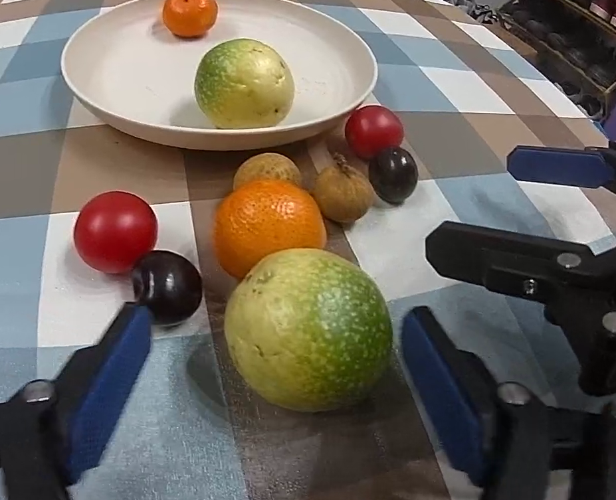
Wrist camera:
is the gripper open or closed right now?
It's open, with its two blue-padded fingers spread apart.
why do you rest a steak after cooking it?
Resting helps the meat hold on to its juices when you cut it.
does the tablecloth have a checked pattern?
Yes, it's checked in blue, brown and white.
Not the pixel distance, the real one: how far is the orange at (270, 225) from the plate at (101, 89), in inches? A rough figure will do.
7 in
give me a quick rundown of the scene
A gripper is reaching over a table with a blue, brown and white checked cloth, with a green-yellow fruit between its fingers. Behind that fruit are an orange citrus, two small brown round fruits, and some red and dark round ones. Further back, a pale plate holds another green-yellow fruit and a small orange one.
